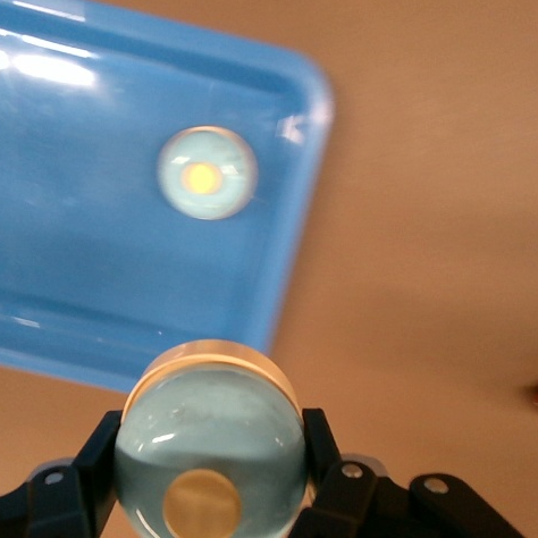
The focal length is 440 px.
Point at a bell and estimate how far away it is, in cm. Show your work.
Location: (209, 453)
Edge pixels: (117, 438), (304, 438)
Span in pixels = 304 − 117 = 187 px
Actual span ≈ 5.4 cm
Distance from the camera = focal length × actual span / span in pixels = 440 × 5.4 / 187 = 12.7 cm
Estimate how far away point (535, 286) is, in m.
0.336
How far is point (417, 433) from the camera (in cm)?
37.9
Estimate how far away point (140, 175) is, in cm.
31.9
